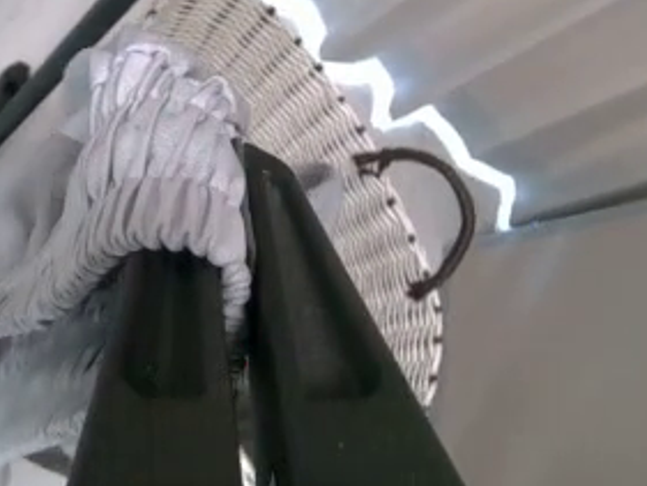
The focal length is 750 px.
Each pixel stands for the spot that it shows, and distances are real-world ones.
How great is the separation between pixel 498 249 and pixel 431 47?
1.340 feet

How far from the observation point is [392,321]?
77.5cm

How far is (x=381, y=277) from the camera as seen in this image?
78.7cm

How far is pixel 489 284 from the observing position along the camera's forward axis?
1.463m

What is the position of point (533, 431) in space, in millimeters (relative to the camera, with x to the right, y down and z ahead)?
(308, 285, 1253)

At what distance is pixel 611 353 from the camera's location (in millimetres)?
1247

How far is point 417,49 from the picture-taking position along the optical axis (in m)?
1.518

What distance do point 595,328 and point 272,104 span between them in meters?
0.732

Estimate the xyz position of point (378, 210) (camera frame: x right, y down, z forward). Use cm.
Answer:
(5.1, -3.3, 76.9)

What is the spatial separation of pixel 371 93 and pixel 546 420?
69.9 centimetres

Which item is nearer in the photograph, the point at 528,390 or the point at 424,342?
the point at 424,342

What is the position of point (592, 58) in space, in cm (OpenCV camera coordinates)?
(48.9, -34.6, 149.8)

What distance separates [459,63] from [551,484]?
30.78 inches

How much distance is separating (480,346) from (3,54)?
934 millimetres

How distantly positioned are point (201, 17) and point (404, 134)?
0.927 metres

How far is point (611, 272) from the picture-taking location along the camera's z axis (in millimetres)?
1325

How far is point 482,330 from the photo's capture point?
1407 millimetres

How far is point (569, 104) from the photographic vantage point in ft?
5.270

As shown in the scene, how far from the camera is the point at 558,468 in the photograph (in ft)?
3.941
